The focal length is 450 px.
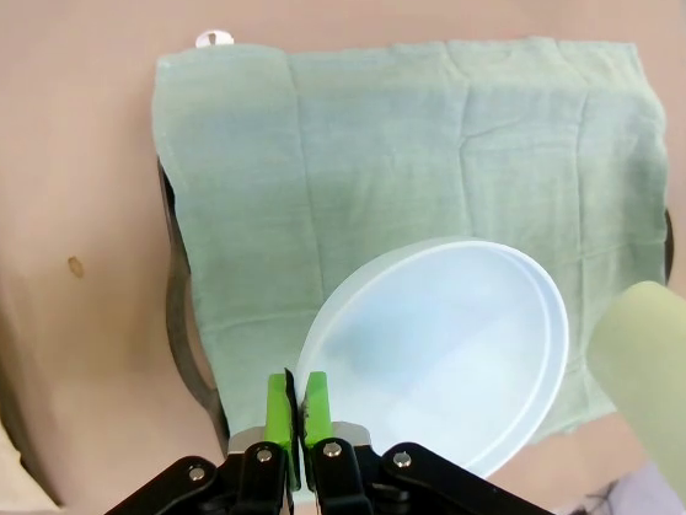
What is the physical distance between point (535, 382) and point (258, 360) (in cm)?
19.4

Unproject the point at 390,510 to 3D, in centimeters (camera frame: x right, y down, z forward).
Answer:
(1.2, 6.3, 9.8)

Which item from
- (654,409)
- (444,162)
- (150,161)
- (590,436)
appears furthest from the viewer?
(590,436)

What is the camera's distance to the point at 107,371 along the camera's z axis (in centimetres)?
29.5

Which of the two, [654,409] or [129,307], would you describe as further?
[129,307]

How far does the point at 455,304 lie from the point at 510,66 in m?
0.218

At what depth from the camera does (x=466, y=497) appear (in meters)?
0.087

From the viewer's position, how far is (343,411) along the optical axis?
0.542 feet

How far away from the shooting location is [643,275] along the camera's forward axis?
1.138ft

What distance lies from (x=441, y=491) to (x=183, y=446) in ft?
0.954

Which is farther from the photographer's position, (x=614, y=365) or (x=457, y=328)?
(x=614, y=365)

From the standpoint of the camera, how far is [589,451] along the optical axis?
16.19 inches

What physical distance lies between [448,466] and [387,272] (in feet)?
0.203

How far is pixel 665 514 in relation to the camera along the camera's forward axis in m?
1.364

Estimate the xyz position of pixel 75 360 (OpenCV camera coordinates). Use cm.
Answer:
(-20.1, 7.7, 28.9)

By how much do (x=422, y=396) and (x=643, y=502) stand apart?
2166 mm

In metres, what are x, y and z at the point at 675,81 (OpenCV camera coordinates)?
(0.339, -0.180, 0.339)

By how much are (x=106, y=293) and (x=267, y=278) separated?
118 mm

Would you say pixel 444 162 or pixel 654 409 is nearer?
pixel 654 409

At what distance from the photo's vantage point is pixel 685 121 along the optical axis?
1.149 feet

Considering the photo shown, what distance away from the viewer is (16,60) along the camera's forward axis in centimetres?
23.6

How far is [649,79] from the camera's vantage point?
332 mm

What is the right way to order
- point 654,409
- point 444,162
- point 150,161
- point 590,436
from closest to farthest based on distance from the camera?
point 654,409
point 150,161
point 444,162
point 590,436
